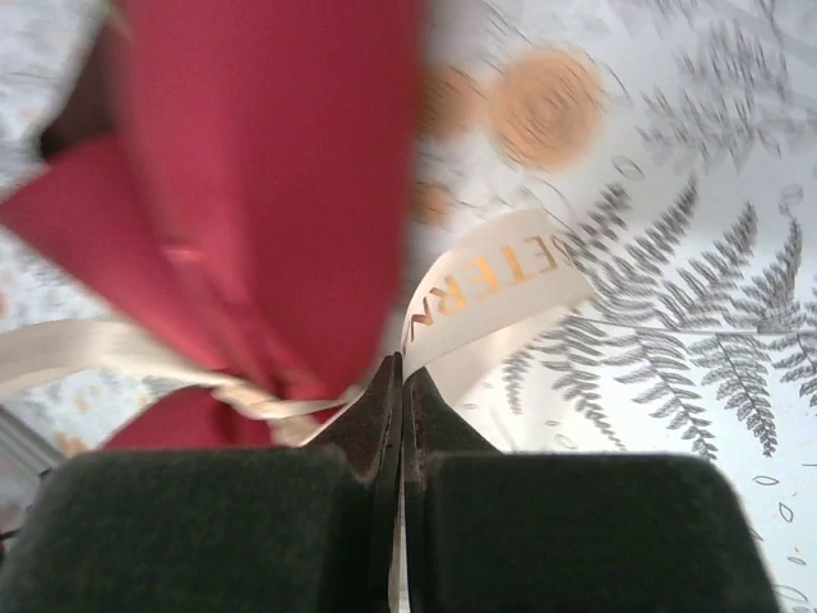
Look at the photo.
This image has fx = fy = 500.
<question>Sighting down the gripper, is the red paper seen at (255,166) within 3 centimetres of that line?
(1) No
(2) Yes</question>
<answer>1</answer>
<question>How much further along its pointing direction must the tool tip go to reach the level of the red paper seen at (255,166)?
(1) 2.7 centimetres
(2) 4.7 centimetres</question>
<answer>2</answer>
